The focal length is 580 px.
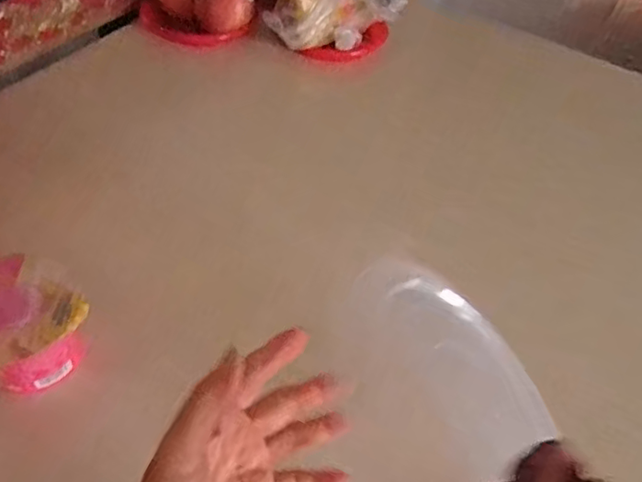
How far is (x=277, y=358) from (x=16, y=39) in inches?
23.31

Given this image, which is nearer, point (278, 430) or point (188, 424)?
point (188, 424)

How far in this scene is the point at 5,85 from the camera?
0.73 metres

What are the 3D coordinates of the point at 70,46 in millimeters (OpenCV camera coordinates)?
(-342, -264, 779)

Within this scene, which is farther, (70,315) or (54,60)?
(54,60)

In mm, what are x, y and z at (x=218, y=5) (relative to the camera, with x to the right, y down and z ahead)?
(-141, -318, 784)

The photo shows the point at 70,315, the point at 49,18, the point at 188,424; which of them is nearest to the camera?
the point at 188,424

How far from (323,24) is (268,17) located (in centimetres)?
7.9

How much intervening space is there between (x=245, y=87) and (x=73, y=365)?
55.3 centimetres

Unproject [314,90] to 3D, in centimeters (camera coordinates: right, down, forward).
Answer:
(-1.2, -23.4, 90.3)

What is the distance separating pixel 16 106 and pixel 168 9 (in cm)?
24.5

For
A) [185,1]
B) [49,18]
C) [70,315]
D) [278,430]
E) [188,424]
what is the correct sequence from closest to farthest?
[188,424]
[278,430]
[70,315]
[49,18]
[185,1]

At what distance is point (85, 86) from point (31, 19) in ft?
0.37

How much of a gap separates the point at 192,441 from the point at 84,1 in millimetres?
684

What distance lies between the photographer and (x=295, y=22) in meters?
0.76

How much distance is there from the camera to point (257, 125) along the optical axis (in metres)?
0.92

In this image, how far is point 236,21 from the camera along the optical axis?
2.584 ft

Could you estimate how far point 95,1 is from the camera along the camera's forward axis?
774 millimetres

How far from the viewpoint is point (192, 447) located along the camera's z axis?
0.28m

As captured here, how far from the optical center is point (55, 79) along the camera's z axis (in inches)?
30.69

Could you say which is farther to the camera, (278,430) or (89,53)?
(89,53)

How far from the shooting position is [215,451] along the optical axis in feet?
1.04

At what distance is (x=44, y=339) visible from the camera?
0.42 metres
